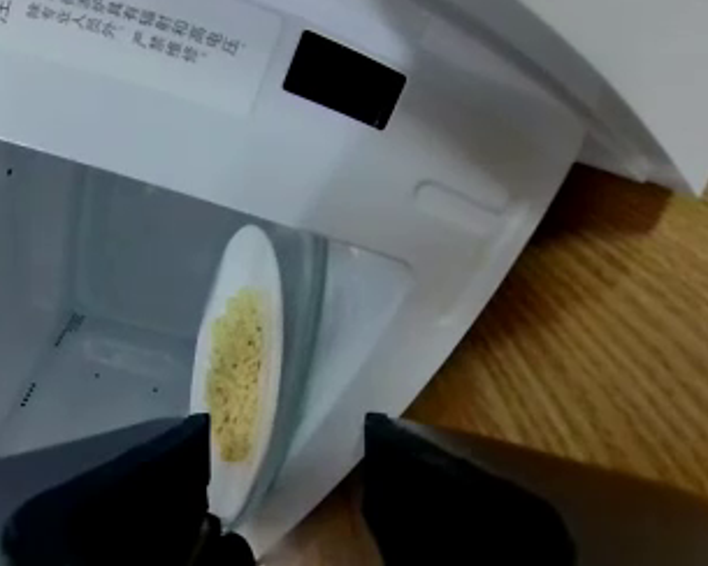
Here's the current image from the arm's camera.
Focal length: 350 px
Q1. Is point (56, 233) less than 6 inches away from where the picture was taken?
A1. no

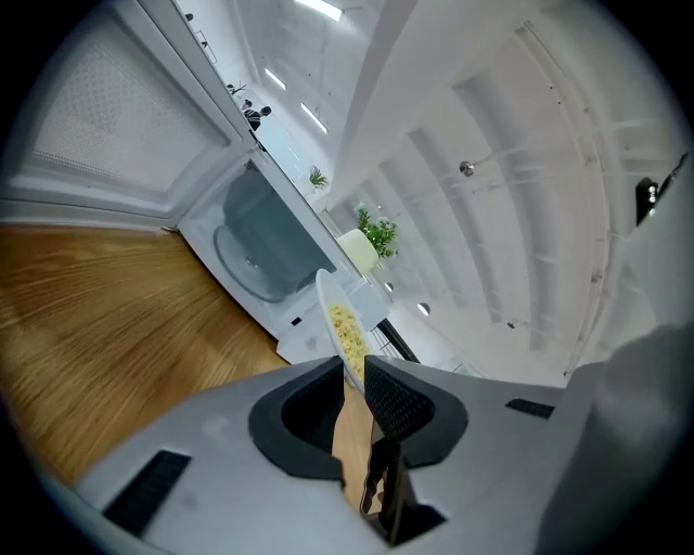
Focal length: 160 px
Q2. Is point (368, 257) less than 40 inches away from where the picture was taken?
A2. yes

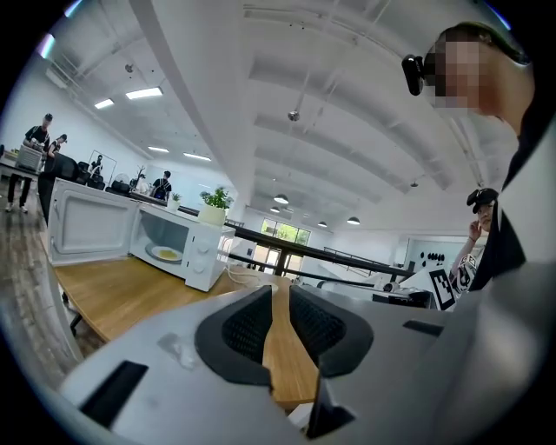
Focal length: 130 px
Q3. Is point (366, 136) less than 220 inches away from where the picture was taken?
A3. yes

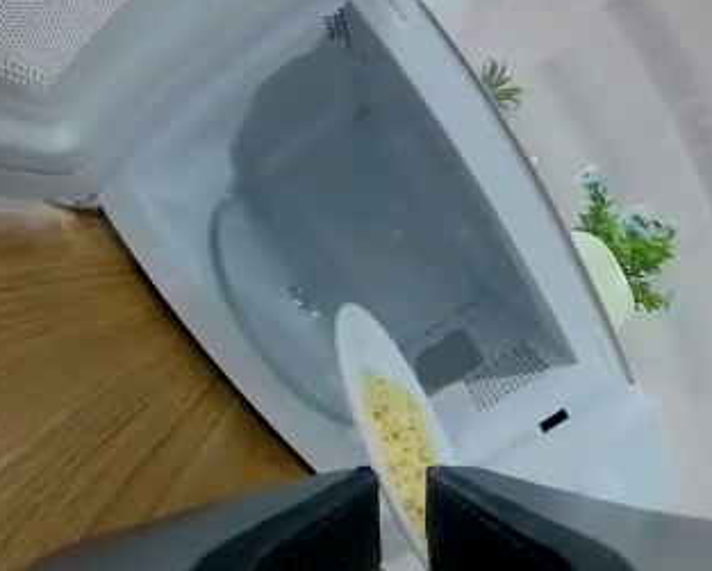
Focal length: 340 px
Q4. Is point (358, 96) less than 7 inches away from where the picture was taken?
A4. no

